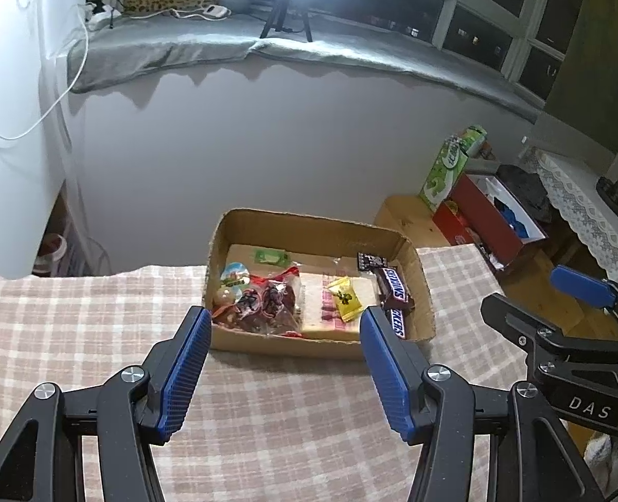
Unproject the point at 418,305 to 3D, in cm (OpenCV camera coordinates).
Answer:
(14.0, 7.0, 38.5)

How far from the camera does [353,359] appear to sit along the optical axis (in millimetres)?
357

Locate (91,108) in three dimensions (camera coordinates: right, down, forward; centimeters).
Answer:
(-47.5, -30.8, 52.3)

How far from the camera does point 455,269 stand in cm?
50.4

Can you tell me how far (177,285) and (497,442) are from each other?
375 millimetres

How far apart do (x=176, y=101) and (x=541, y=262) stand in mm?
1346

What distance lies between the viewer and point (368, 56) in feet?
2.183

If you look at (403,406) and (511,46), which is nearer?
(403,406)

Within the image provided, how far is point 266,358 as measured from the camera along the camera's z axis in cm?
33.9

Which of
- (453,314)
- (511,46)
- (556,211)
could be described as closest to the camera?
(453,314)

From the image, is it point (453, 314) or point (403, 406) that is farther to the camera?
point (453, 314)

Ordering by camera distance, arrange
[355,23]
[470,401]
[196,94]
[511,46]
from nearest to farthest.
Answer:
1. [470,401]
2. [196,94]
3. [355,23]
4. [511,46]

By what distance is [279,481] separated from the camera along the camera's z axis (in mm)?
250

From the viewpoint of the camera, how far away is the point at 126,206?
2.459 ft

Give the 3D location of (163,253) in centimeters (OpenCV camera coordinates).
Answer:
(-45.6, 1.3, 92.6)

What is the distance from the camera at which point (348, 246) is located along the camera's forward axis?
44.6 centimetres

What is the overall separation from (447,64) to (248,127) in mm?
856

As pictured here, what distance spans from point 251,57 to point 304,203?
0.472 metres

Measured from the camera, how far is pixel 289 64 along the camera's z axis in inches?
23.96

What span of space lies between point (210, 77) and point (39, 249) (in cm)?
60.7

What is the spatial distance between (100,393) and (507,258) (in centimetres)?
93.8

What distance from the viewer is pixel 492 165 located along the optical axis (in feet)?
3.014

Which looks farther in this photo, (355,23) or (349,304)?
(355,23)
